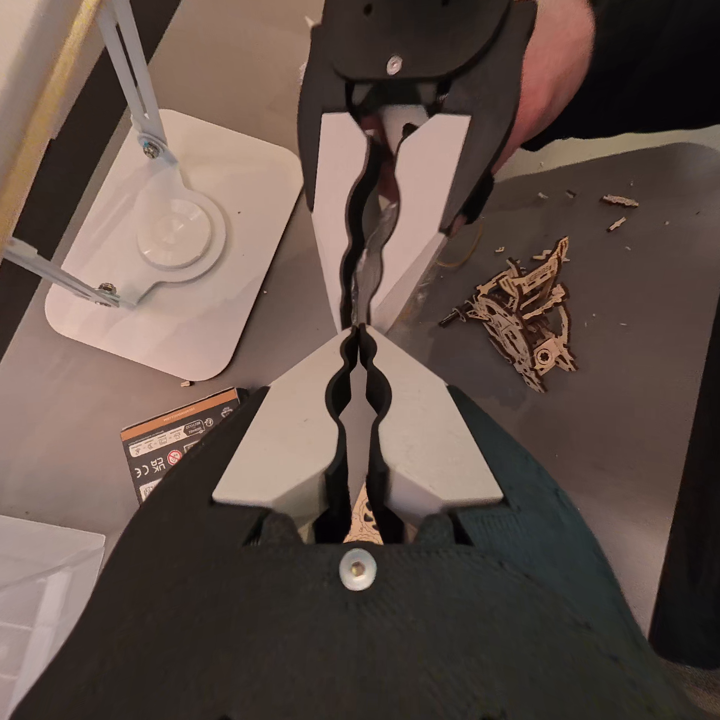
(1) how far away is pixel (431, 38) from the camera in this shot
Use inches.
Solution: 4.3 inches
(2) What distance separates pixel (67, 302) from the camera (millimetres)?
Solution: 259 millimetres
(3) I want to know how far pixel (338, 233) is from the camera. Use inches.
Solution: 5.7 inches
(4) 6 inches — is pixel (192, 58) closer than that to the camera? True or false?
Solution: False
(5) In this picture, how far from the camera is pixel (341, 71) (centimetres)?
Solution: 12.4 centimetres
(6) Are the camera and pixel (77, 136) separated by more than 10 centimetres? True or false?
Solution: True
